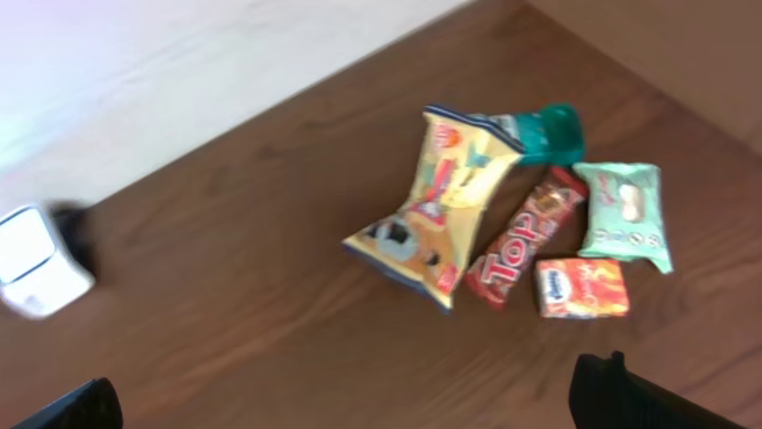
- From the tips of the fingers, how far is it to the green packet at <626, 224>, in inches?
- Roughly 17.7 in.
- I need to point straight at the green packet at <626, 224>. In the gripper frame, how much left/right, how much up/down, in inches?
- Right 11.4 in, down 3.6 in.
